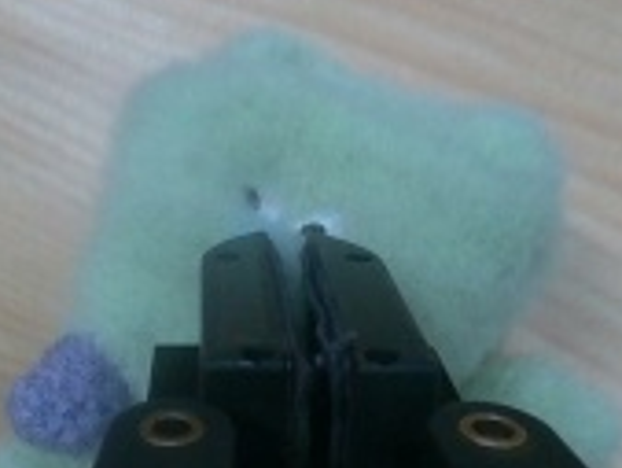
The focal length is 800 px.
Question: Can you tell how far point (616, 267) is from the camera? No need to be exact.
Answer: Roughly 17 cm.

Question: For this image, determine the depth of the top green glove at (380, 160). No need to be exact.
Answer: Around 9 cm.

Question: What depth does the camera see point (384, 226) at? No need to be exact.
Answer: 9 cm.

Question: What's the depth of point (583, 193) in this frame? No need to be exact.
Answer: I'd say 18 cm.

